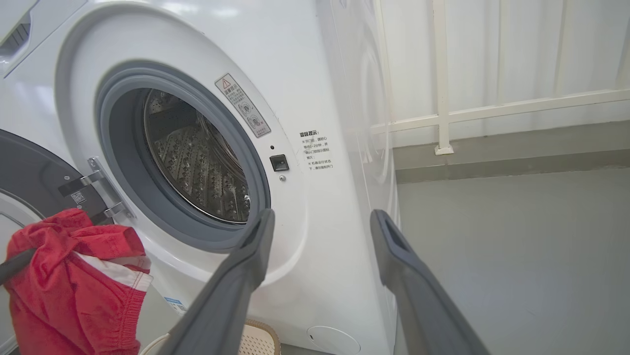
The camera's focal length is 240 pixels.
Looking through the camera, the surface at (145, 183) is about 44.6 centimeters away.
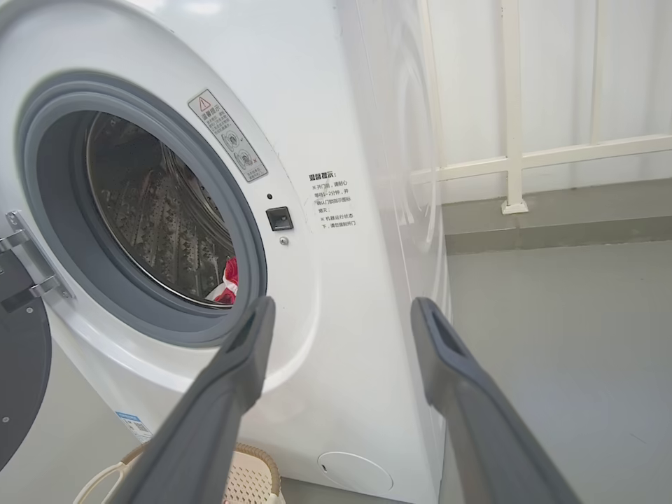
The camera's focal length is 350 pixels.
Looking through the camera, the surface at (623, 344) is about 57.1 centimeters away.
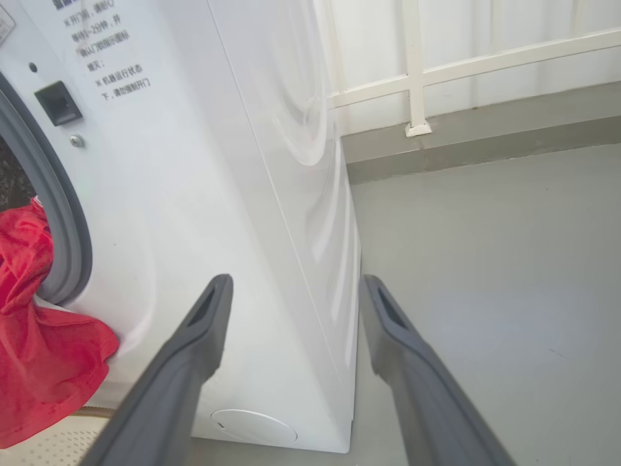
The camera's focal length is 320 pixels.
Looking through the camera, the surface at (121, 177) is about 17.0 centimeters away.
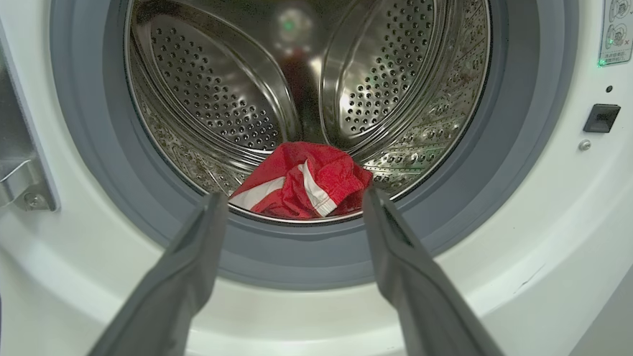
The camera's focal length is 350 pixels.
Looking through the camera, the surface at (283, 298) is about 30.6 centimeters away.
